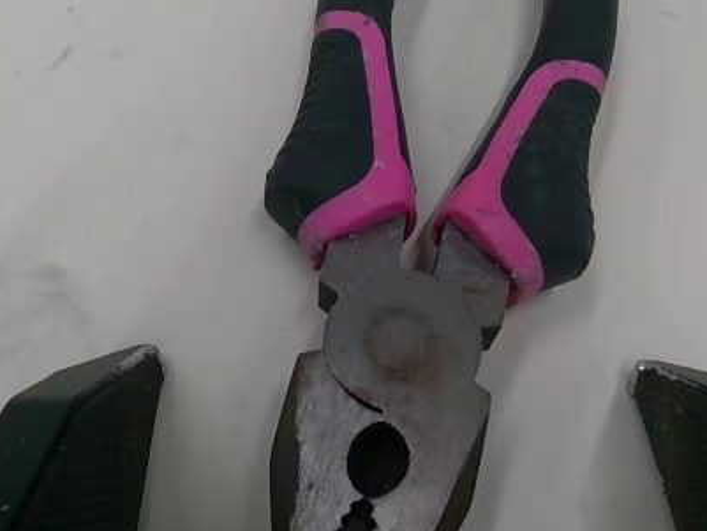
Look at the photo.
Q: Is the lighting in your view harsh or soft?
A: The lighting is soft and a bit dim, with only faint shadows.
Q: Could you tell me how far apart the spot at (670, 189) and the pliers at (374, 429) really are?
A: Roughly 7.3cm
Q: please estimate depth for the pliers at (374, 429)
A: Roughly 8.3cm
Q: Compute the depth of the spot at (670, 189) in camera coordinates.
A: Roughly 12.1cm
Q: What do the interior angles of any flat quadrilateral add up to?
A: They add up to 360 degrees.
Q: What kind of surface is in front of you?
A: It is a plain, whitish surface with a few faint smudges and marks.
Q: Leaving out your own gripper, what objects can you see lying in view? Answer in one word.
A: Pliers
